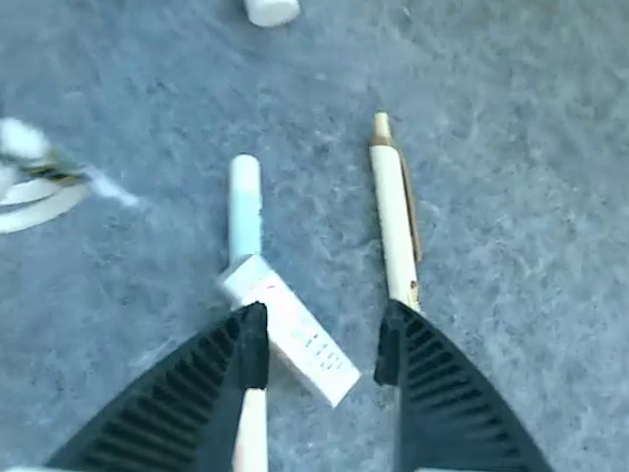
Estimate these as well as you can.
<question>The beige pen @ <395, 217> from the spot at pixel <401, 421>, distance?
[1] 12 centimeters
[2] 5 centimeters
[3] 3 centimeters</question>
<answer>[1] 12 centimeters</answer>
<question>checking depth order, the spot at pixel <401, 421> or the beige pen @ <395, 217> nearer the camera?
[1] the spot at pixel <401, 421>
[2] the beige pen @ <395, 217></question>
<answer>[1] the spot at pixel <401, 421></answer>
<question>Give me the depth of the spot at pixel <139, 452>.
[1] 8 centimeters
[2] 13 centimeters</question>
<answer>[1] 8 centimeters</answer>
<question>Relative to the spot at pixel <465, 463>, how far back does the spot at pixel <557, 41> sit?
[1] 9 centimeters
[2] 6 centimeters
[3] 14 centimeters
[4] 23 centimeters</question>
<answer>[3] 14 centimeters</answer>
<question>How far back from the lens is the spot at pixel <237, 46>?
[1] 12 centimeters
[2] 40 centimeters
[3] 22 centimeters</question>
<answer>[3] 22 centimeters</answer>
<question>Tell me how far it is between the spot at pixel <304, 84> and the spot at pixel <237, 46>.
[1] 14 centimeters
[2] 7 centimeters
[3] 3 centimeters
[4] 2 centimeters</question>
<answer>[3] 3 centimeters</answer>
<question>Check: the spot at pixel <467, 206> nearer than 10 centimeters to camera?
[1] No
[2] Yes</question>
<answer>[1] No</answer>
